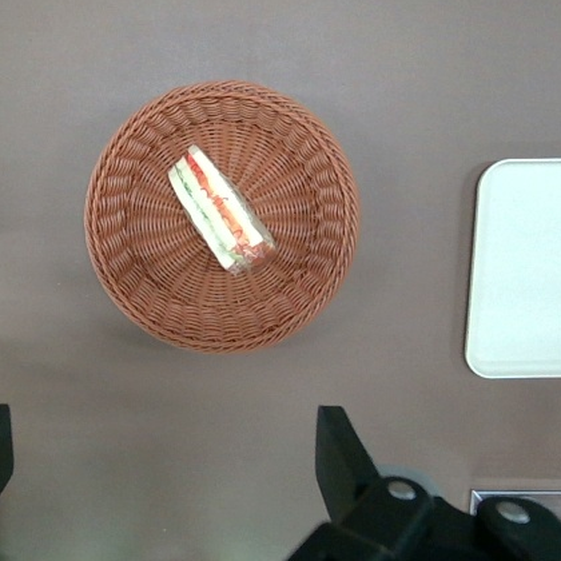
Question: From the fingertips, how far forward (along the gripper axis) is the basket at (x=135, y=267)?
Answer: 44.0 cm

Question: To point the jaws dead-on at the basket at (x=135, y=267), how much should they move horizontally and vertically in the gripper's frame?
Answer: Left 6.8 cm and down 4.5 cm

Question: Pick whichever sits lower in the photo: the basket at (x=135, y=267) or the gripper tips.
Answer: The gripper tips

